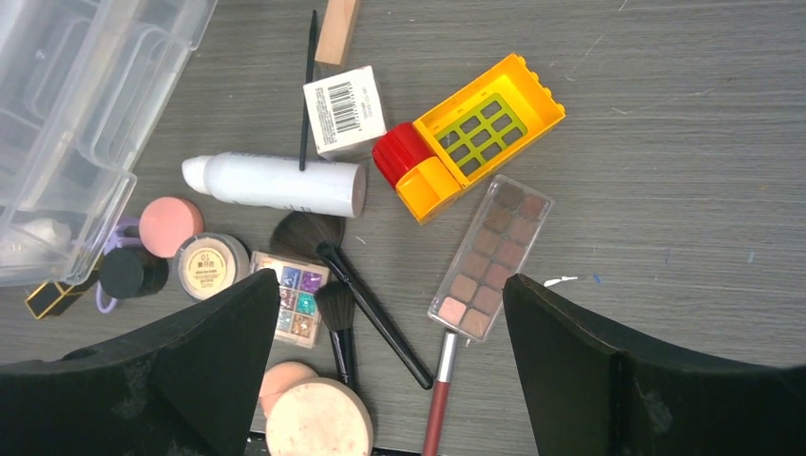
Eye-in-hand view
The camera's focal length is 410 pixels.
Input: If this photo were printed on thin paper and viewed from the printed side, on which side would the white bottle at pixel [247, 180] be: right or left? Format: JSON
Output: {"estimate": "left"}
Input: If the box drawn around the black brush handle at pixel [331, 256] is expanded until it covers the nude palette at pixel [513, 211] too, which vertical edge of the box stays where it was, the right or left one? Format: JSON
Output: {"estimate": "left"}
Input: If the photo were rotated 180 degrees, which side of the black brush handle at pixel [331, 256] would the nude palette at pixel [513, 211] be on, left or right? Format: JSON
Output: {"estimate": "left"}
